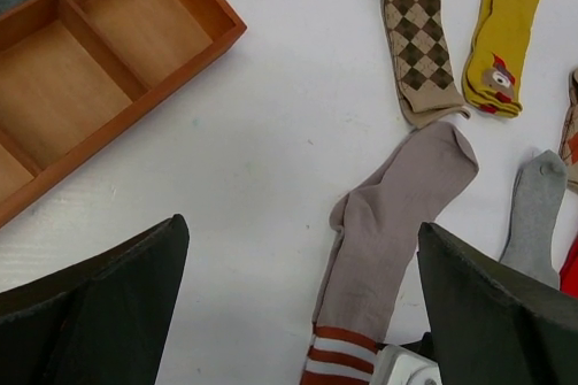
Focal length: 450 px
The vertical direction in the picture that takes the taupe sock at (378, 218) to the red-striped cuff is down.
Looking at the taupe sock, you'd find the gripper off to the left in this shot.
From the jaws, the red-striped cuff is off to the right as seen in the photo.
